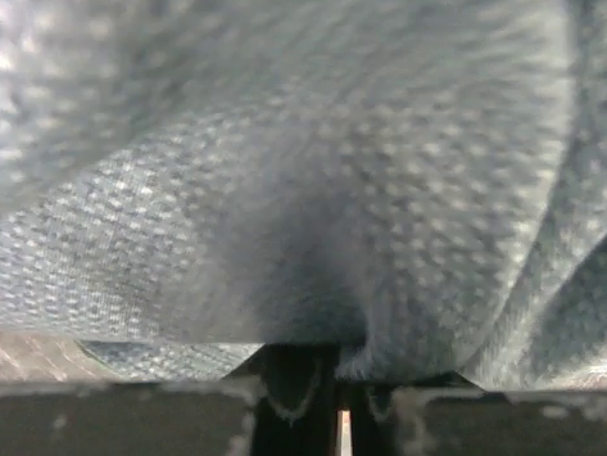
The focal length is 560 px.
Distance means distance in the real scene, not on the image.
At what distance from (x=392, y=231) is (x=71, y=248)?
50 millimetres

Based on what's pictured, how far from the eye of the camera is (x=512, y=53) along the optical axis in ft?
0.193

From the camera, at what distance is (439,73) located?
6.2 cm

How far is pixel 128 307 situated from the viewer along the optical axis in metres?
0.098

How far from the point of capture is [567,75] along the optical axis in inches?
2.36

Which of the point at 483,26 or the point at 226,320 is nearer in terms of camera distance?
the point at 483,26

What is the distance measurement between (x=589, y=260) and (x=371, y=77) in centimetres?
4.3

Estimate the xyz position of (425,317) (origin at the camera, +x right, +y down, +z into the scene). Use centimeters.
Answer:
(1.7, 1.3, 7.7)

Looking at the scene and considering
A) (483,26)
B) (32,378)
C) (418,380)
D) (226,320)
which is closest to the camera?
(483,26)

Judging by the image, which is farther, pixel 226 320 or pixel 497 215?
pixel 226 320

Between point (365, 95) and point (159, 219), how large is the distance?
36 mm

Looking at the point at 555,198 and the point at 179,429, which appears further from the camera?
the point at 555,198

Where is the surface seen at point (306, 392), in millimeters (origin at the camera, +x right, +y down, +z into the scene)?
(1, 22, 74)

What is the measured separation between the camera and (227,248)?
8.7 centimetres

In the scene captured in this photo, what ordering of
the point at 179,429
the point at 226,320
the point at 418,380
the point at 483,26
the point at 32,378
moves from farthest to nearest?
the point at 32,378 → the point at 226,320 → the point at 418,380 → the point at 483,26 → the point at 179,429

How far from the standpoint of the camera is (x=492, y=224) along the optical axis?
0.070 metres

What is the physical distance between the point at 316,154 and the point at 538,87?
1.13 inches

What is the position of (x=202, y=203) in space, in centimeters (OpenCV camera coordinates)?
(-1.4, -0.4, 8.2)

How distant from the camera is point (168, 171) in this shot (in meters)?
0.078

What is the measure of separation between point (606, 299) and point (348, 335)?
0.040 meters

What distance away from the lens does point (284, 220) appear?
81 millimetres

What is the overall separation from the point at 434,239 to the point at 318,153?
1.9cm

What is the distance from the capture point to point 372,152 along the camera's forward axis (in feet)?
0.228
